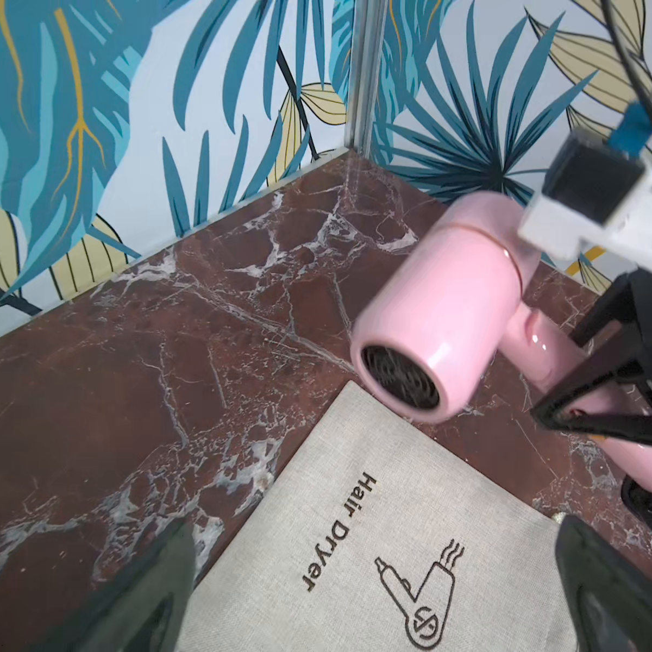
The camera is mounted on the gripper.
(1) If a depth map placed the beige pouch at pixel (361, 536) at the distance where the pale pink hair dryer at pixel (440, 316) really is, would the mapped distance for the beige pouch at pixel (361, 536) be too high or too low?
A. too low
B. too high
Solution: A. too low
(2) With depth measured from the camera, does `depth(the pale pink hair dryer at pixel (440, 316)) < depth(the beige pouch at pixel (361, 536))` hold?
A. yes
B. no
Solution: A. yes
